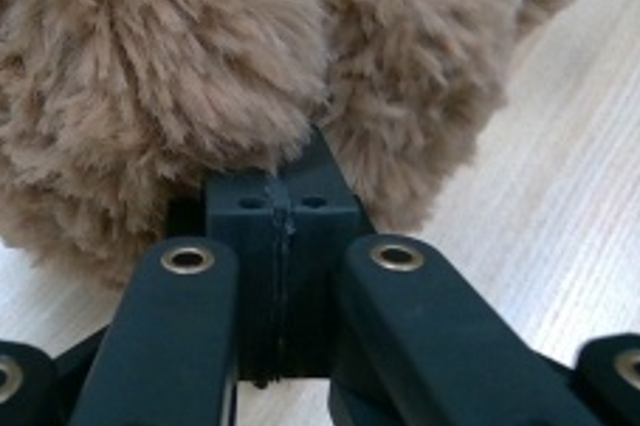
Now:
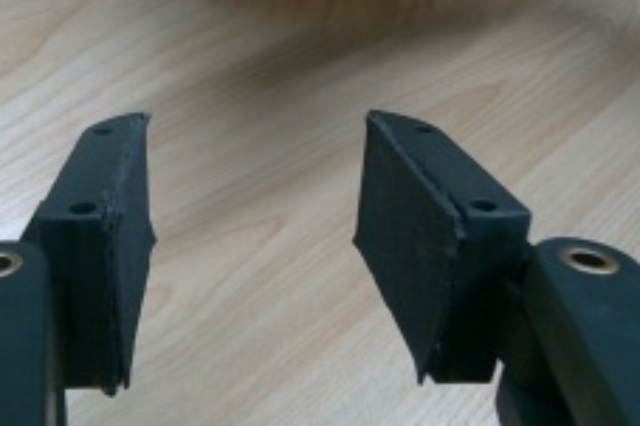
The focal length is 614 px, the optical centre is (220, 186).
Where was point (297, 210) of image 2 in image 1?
hidden
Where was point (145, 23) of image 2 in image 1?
out of view
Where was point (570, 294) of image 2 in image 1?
on the gripper
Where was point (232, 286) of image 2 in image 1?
out of view
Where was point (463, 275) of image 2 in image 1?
on the gripper
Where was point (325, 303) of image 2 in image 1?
out of view
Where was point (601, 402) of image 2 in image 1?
on the gripper
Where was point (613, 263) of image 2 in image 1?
on the gripper
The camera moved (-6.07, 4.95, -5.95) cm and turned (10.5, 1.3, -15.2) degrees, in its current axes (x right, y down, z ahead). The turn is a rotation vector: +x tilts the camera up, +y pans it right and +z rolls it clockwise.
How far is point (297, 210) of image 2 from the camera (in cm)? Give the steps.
Same point in image 1: hidden, so can't triangulate
Depth ≈ 21.8 cm
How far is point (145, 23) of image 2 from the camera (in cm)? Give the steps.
Same point in image 1: out of view, so can't triangulate
Depth ≈ 26.6 cm
